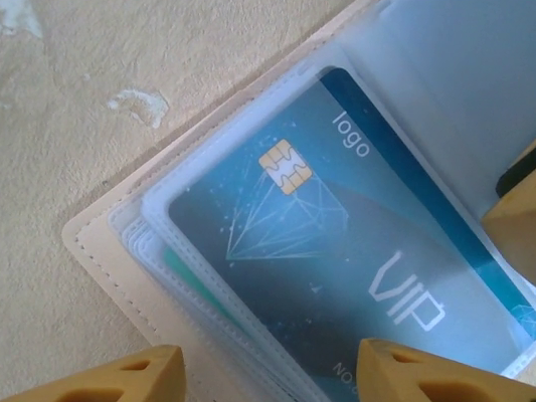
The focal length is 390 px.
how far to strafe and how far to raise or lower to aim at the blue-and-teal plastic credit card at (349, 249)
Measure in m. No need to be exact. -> Right by 0.02m, up by 0.02m.
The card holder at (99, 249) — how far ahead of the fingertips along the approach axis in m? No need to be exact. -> Approximately 0.02m.
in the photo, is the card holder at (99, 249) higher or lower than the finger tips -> Higher.
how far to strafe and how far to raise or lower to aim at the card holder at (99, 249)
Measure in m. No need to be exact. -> Left by 0.04m, up by 0.02m.
